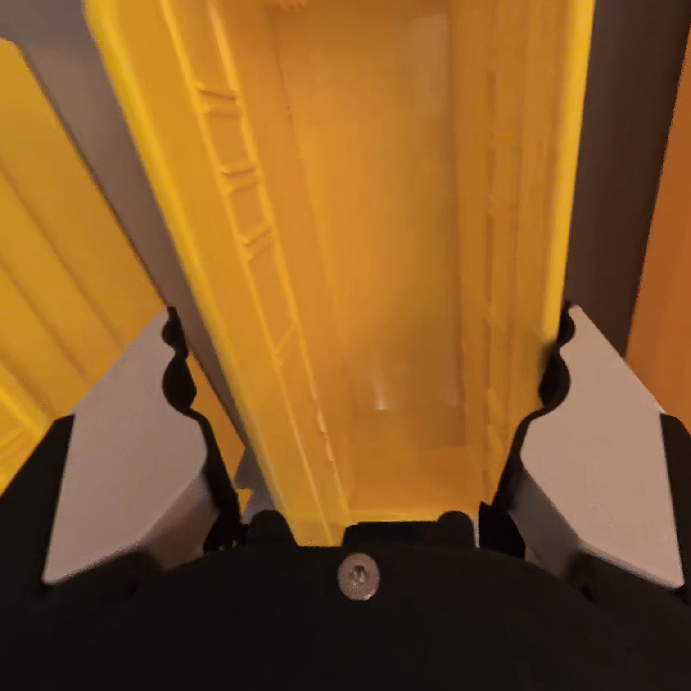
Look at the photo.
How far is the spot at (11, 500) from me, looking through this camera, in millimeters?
approx. 70 mm

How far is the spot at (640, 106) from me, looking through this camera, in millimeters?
approx. 146 mm

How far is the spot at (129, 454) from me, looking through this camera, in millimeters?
approx. 76 mm

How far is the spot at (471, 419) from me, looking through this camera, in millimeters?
approx. 212 mm

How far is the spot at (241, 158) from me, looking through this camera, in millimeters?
approx. 129 mm

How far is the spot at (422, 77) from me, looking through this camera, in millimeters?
approx. 154 mm

